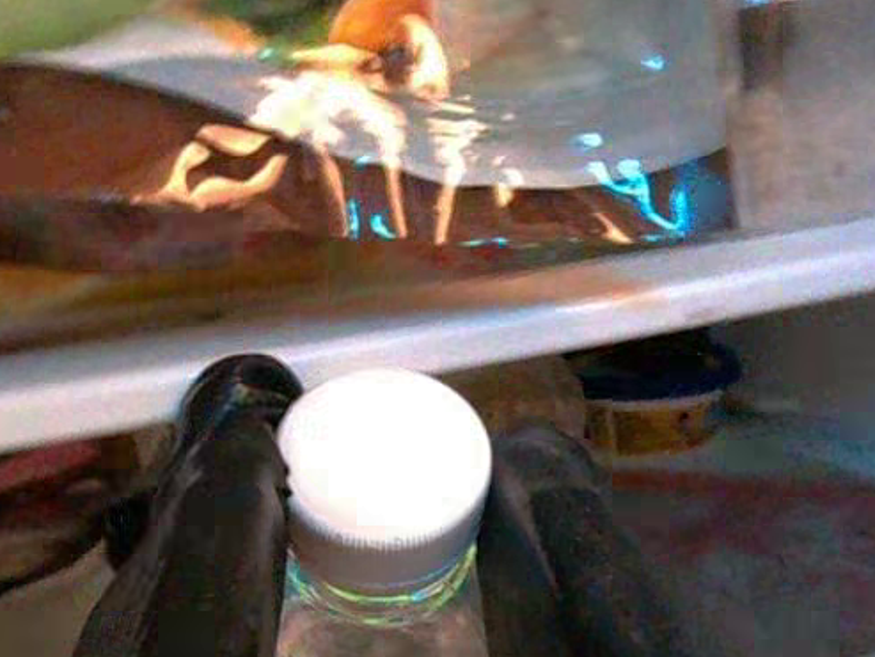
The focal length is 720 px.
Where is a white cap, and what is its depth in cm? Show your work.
Position in the image: (386, 448)
Edges: (376, 371), (401, 586)
Size in the image = sqrt((401 - 376)^2 + (586 - 371)^2) = 216 px
Actual size: about 2.8 cm
Distance from the camera = focal length * actual size / size in the image = 720 * 2.8 / 216 = 9.3 cm
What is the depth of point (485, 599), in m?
0.090
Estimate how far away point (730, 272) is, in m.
0.133
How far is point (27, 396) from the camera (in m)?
0.110
